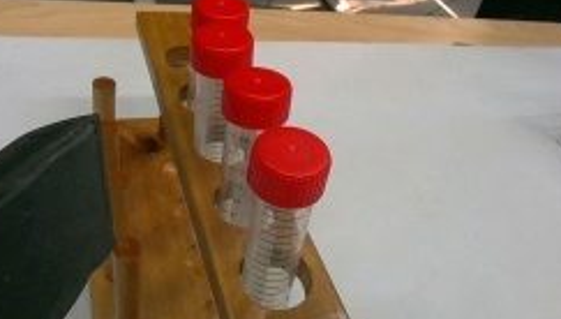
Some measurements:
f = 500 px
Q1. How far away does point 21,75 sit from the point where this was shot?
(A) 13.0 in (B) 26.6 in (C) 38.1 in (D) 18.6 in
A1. A

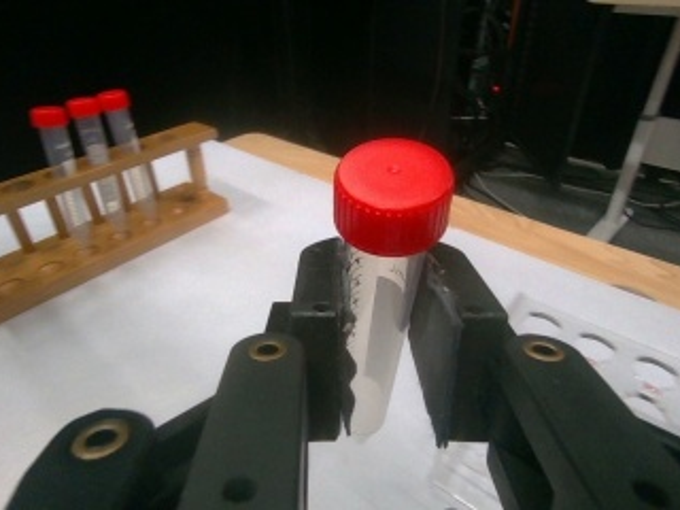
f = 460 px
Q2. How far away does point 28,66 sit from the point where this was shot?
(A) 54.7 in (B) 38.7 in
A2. B

